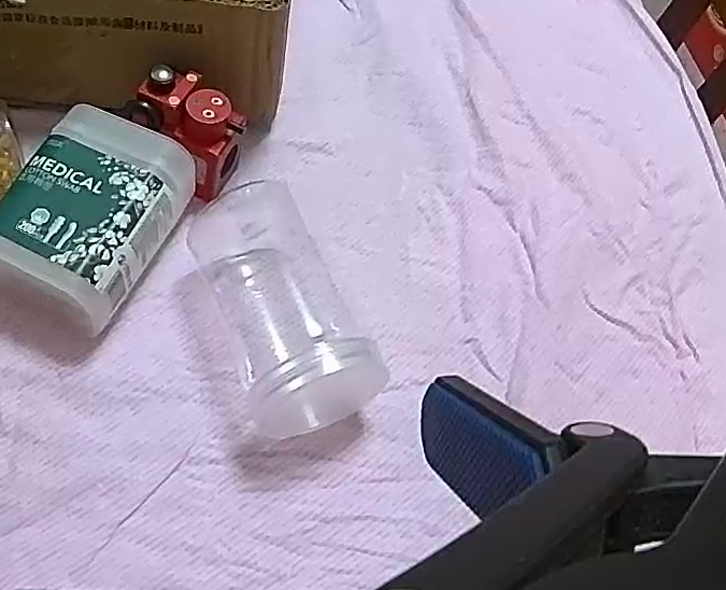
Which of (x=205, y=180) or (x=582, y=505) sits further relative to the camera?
(x=205, y=180)

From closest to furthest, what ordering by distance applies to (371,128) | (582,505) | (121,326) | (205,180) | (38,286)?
(582,505), (38,286), (121,326), (205,180), (371,128)

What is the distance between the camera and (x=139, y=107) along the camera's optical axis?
0.329 metres

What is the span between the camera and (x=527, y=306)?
0.362 metres

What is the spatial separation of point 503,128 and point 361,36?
9.9 centimetres

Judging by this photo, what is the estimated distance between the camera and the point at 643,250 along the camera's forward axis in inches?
15.39

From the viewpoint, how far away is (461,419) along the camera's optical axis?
129 millimetres

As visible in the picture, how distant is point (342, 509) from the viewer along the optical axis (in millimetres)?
303

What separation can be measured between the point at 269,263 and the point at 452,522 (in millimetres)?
136

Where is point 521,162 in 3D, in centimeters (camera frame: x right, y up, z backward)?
(8.3, 6.6, -40.4)

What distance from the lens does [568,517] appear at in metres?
0.080

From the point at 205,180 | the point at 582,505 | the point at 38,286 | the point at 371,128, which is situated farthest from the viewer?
the point at 371,128

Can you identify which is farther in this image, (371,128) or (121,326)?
(371,128)

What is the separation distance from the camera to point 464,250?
375mm

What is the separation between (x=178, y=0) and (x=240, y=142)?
0.279 feet

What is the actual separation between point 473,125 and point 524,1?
0.122 m

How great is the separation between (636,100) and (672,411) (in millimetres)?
194

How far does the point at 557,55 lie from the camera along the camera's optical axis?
0.457m

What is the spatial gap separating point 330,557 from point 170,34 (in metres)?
0.230

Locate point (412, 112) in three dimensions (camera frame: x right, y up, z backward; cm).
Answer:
(2.8, 9.4, -41.4)

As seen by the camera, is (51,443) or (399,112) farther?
(399,112)

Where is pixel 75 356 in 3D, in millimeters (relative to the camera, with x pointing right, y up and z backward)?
(-116, -27, -311)

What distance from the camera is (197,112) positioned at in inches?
12.93
